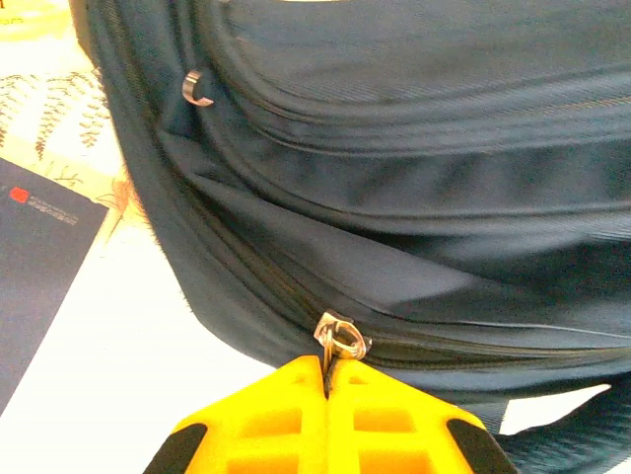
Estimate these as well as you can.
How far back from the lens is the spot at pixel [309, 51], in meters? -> About 0.195 meters
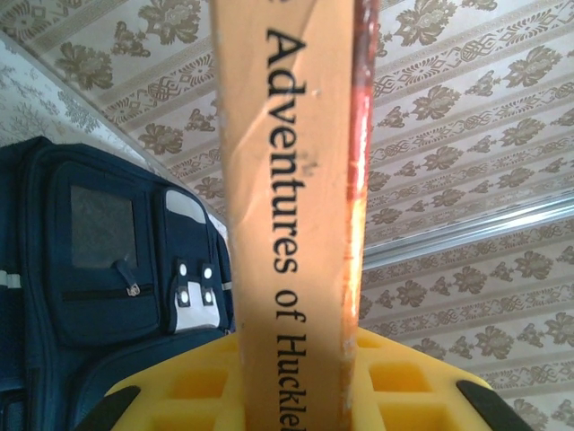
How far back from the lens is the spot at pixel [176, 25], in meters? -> About 0.409 meters
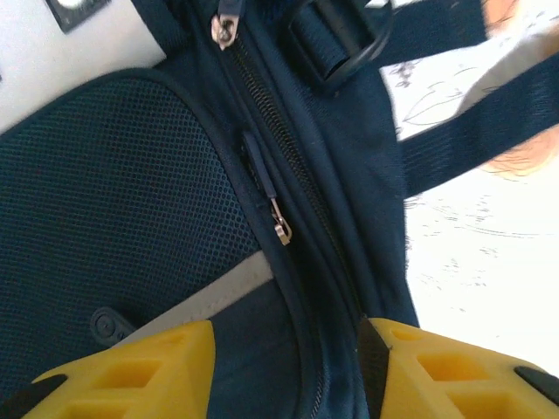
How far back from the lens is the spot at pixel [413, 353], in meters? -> About 0.069 meters
